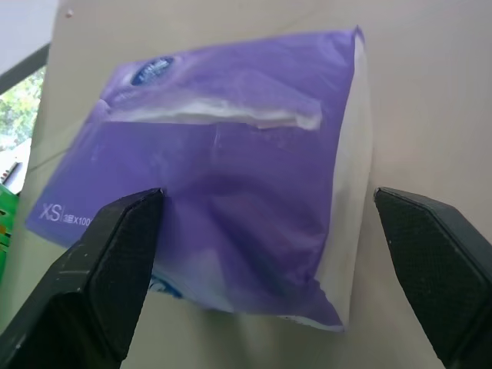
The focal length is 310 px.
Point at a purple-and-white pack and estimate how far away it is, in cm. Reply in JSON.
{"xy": [251, 131], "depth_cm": 9.3}
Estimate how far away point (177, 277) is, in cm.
8.8
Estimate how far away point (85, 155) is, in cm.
11.8
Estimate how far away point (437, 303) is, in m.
0.070
